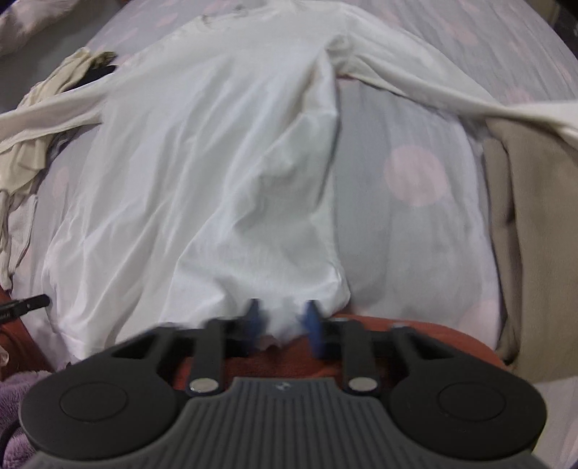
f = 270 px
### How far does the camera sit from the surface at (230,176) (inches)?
The camera is 10.9 in from the surface at (230,176).

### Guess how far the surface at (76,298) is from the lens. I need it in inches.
Looks like 10.9 in.

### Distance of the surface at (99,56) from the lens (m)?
I'd say 0.454 m.

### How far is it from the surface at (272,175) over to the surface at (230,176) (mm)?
roughly 55 mm

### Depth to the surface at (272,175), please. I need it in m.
It's 0.248 m away.

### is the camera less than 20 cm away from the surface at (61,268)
No.

